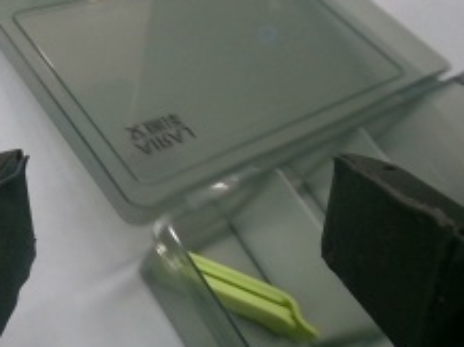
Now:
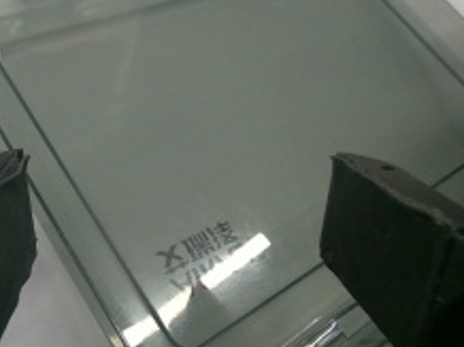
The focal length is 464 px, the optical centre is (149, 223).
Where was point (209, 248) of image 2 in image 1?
[172, 144]
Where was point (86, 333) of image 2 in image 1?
[80, 191]
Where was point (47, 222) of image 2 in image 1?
[52, 121]
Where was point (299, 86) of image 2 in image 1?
[242, 44]
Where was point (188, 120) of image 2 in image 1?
[155, 63]
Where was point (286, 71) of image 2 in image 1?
[231, 34]
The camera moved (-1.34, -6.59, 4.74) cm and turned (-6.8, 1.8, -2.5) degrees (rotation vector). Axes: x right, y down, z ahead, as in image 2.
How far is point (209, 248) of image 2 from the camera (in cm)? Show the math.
In image 1: (172, 144)
Lens distortion: small
Without the rotation = (172, 144) rotated by (6.8, -1.8, 2.5) degrees = (163, 87)
Parallax in y = 87 − 248 = -161 px
Pixels from centre = 87 − 223 = -136 px
Depth = (focal length × move down − pixels from centre × move ahead) / parallax = (464 × (-6.59) − (-136) × 4.74) / (-161) = (-3057.76 − (-644.64)) / (-161) = -2413.12 / (-161) = 15.0 cm
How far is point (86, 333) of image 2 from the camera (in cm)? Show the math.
In image 1: (80, 191)
Lens distortion: small
Without the rotation = (80, 191) rotated by (6.8, -1.8, 2.5) degrees = (67, 131)
Parallax in y = 131 − 333 = -202 px
Pixels from centre = 131 − 223 = -92 px
Depth = (focal length × move down − pixels from centre × move ahead) / parallax = (464 × (-6.59) − (-92) × 4.74) / (-202) = (-3057.76 − (-436.08)) / (-202) = -2621.68 / (-202) = 13.0 cm
